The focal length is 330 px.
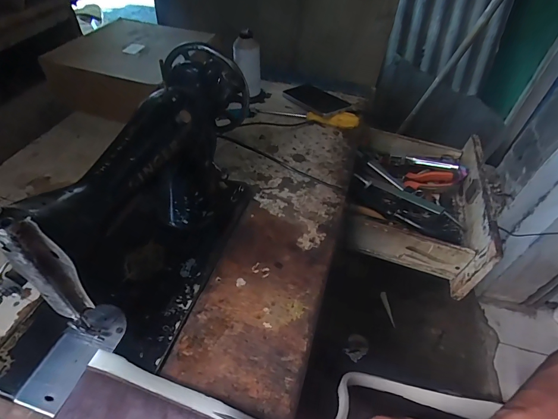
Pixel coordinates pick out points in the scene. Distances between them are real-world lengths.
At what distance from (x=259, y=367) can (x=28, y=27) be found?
2.690 feet

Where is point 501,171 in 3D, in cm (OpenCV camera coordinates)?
(79.8, -13.8, 119.1)

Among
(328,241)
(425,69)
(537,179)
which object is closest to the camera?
(328,241)

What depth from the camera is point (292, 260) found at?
46.2cm

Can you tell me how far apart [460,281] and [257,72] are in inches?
23.66

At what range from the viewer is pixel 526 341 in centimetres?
118.0

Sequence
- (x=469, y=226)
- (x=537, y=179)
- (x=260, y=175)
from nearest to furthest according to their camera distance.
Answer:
(x=260, y=175) → (x=469, y=226) → (x=537, y=179)

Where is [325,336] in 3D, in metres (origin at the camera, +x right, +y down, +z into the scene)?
(0.156, 0.425, 1.111)

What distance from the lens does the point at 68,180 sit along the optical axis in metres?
0.547

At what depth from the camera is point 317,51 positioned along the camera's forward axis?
40.06 inches

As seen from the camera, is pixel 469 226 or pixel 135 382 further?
pixel 469 226

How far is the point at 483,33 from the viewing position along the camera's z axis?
55.05 inches

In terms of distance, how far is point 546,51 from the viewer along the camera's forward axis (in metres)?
1.540

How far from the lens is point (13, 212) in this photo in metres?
0.252

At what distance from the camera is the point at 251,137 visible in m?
0.647

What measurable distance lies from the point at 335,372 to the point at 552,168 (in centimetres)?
89.2

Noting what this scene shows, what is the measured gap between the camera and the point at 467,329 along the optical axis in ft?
3.939

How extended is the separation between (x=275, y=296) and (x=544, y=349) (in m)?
1.243

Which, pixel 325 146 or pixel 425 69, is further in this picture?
pixel 425 69

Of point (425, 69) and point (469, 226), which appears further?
point (425, 69)

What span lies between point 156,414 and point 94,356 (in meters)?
0.090

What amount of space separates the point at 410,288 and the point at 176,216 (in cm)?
104.3

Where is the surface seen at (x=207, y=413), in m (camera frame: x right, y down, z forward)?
(-0.069, 0.195, 0.318)
